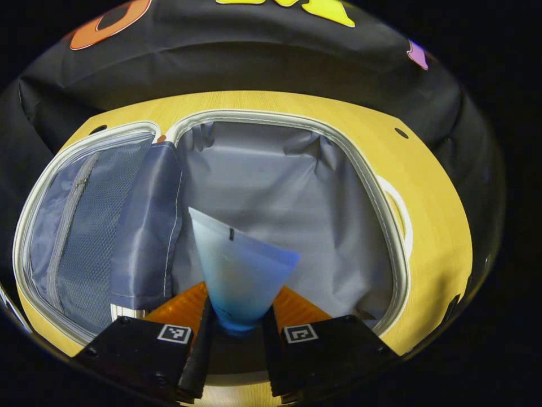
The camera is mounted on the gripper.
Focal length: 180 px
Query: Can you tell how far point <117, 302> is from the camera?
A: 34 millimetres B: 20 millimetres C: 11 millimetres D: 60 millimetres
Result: D
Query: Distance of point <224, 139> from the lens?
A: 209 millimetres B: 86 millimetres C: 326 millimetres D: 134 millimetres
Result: A
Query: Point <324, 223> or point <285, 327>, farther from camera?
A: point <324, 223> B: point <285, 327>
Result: A
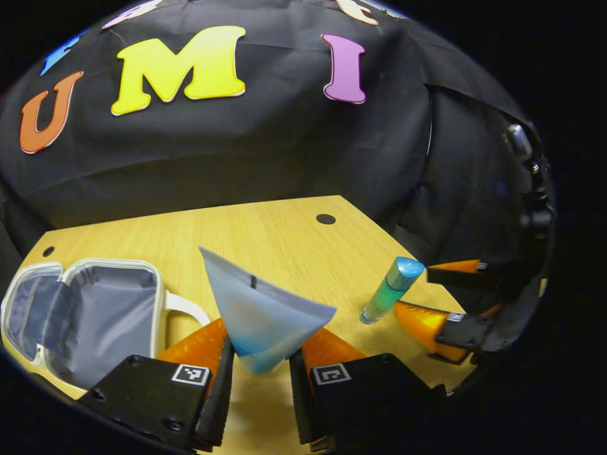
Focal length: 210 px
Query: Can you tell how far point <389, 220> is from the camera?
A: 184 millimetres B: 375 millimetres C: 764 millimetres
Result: C
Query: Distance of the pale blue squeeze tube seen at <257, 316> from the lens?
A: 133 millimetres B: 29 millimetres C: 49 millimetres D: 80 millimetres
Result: D
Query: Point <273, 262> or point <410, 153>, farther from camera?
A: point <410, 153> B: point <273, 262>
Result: A
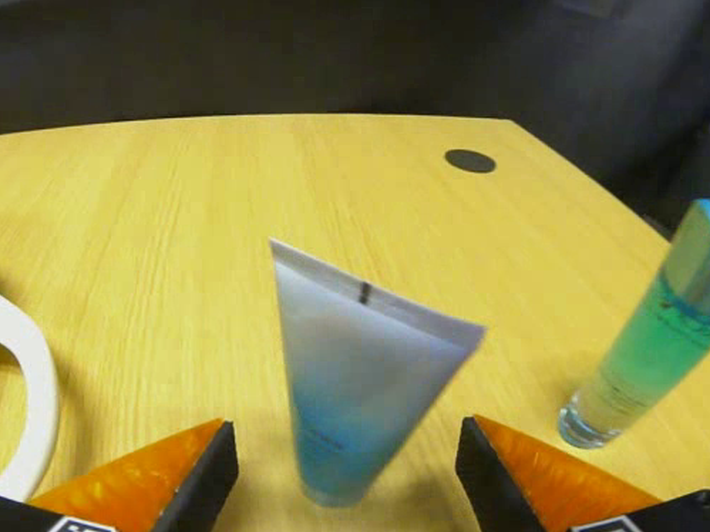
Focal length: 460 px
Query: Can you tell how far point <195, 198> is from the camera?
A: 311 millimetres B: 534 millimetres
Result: A
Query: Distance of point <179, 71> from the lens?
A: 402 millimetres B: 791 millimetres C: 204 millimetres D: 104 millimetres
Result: A
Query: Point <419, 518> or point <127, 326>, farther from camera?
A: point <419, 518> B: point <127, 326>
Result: B
